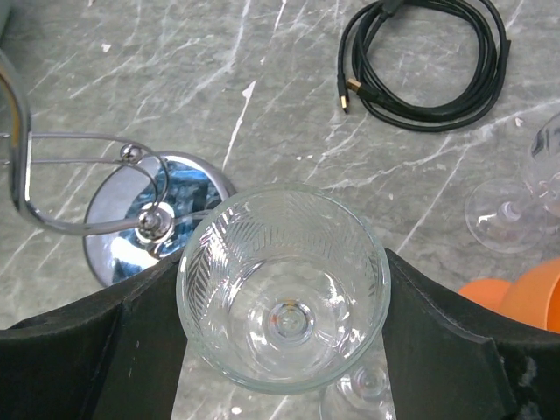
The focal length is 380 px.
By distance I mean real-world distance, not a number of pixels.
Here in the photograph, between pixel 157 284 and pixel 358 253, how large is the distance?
0.210ft

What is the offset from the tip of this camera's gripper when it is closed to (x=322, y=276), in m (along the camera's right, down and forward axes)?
(0.013, 0.007, -0.010)

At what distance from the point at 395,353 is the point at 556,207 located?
166 mm

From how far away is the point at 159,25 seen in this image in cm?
43.0

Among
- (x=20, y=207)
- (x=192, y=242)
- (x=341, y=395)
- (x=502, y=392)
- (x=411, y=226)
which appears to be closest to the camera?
(x=502, y=392)

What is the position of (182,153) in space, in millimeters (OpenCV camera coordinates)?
(-92, -53, 364)

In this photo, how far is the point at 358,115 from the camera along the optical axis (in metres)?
0.366

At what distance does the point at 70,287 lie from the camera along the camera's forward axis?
0.366 metres

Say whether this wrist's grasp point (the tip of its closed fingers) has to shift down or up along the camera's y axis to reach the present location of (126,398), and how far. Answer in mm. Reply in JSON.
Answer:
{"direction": "down", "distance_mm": 26}

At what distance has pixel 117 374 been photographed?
0.280ft

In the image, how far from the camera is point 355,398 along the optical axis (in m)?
0.303

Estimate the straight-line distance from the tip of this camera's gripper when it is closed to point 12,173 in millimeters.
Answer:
159

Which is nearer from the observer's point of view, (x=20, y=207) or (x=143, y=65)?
(x=20, y=207)

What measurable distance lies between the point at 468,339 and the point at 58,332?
0.235ft

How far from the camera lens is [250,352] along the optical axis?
4.95 inches

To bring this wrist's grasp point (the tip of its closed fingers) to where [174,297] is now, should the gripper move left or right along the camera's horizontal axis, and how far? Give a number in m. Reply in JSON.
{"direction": "left", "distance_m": 0.036}

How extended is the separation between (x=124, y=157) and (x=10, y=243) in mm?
225

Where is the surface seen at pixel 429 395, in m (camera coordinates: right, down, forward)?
(0.035, 0.043, 0.086)

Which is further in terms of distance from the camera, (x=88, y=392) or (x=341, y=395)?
(x=341, y=395)

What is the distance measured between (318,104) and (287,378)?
30.4 centimetres

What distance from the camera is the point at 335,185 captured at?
0.352 m

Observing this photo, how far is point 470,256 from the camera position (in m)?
0.318

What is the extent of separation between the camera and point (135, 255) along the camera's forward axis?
342 millimetres

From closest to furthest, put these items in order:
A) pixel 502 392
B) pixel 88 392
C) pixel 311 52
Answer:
pixel 502 392, pixel 88 392, pixel 311 52

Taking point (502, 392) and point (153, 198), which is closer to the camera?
point (502, 392)

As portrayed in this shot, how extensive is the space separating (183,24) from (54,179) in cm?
21.5

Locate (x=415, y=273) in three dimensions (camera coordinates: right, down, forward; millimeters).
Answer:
(41, 19, 112)
